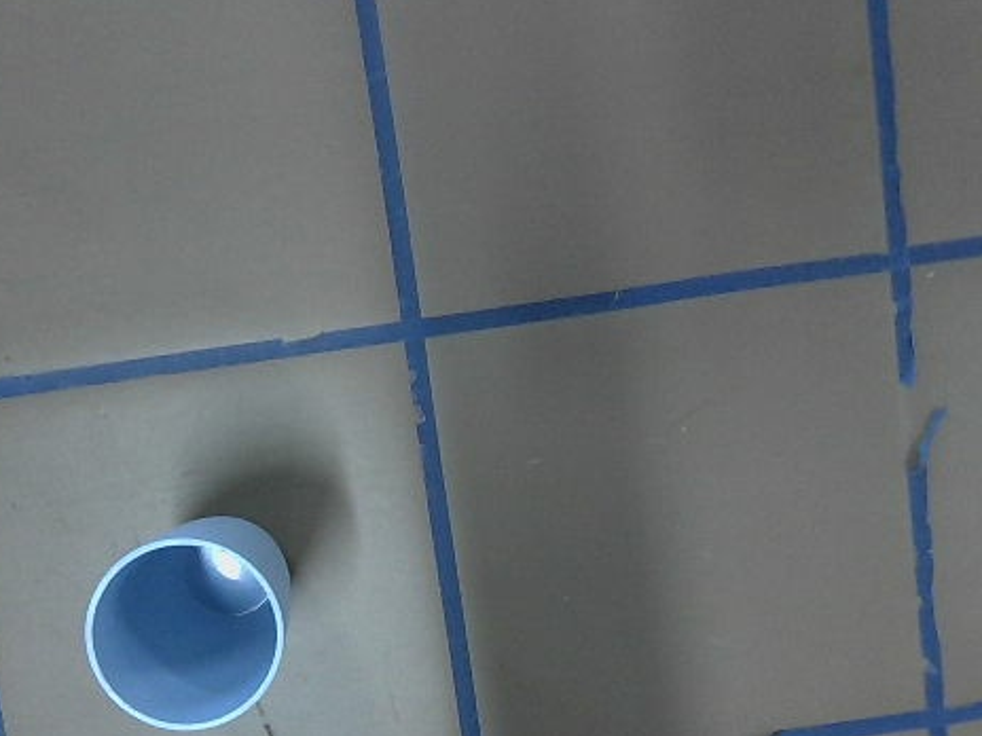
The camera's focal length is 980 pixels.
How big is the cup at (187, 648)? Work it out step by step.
Real size: about 9.0 cm
Edge pixels: (187, 523), (187, 728)
Apparent size = 728 - 523 = 205 px
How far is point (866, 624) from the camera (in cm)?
50.5
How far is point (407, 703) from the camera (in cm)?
50.8
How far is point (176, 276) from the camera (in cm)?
47.5
